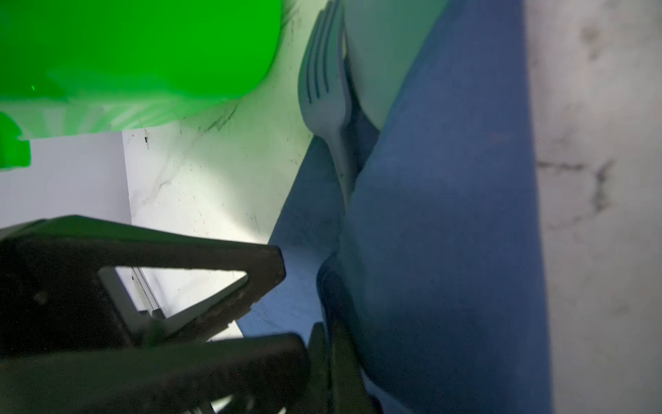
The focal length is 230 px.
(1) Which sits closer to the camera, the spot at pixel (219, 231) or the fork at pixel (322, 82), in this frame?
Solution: The fork at pixel (322, 82)
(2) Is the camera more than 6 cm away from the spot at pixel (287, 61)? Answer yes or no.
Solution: Yes
